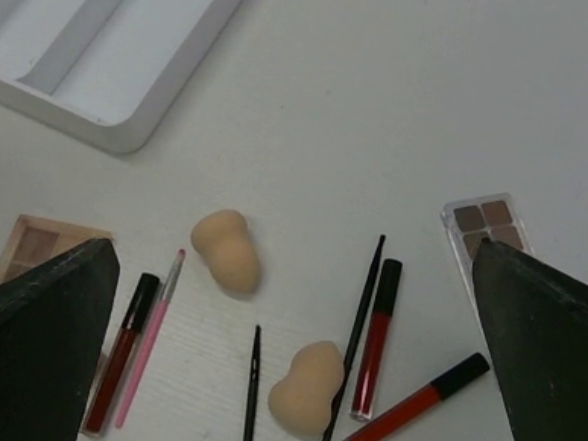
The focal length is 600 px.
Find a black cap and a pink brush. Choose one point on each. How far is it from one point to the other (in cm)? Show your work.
Black cap: pixel (139, 307), depth ≈ 38.5 cm
Pink brush: pixel (149, 338), depth ≈ 38.2 cm
Difference in the image plane ≈ 2.0 cm
Depth difference = 38.5 − 38.2 = 0.3 cm
Distance = √(difference in the image plane² + depth difference²) = √(2.0² + 0.3²) = 2.0 cm
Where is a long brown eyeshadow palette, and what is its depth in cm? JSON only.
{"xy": [476, 219], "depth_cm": 42.3}
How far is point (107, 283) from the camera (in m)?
0.14
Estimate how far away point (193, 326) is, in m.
0.39
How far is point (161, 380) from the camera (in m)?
0.37
